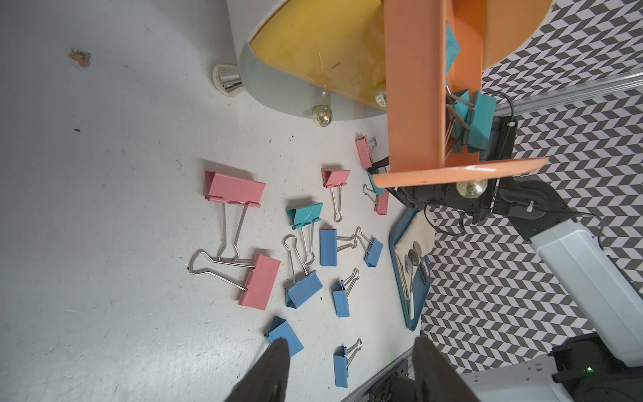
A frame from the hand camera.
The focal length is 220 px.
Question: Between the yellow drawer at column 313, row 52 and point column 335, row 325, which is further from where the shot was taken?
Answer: Point column 335, row 325.

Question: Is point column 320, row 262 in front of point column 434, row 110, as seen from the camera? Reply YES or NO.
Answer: NO.

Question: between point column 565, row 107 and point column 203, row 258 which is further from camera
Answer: Point column 565, row 107.

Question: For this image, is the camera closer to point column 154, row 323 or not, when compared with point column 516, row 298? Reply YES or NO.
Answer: YES.

